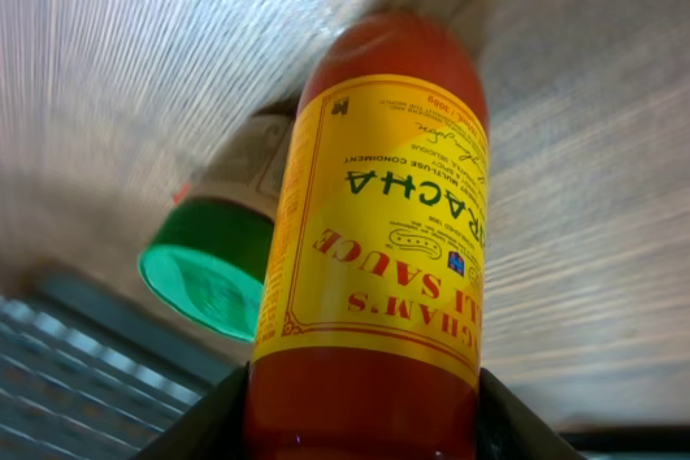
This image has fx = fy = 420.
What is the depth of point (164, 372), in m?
0.44
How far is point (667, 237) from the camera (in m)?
0.18
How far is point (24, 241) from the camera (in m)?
0.40
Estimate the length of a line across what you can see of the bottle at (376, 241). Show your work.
True size ~ 4.6 cm
Edge pixels: (274, 236), (483, 247)
Apparent size = sqrt((483 - 274)**2 + (247 - 236)**2) = 209 px
